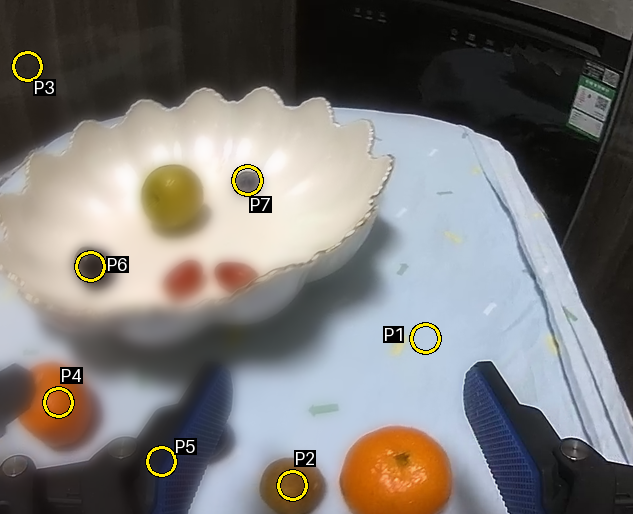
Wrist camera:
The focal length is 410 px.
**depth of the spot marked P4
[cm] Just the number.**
15.8

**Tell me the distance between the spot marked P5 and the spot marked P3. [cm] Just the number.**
67.0

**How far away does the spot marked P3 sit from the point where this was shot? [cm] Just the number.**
46.4

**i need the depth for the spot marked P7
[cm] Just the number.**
32.6

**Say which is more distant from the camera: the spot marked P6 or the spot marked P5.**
spot marked P6

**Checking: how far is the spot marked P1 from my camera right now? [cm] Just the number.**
22.4

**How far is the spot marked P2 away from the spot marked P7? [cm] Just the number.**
24.3

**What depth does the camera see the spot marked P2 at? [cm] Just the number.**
14.4

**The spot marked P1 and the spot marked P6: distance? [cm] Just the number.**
21.6

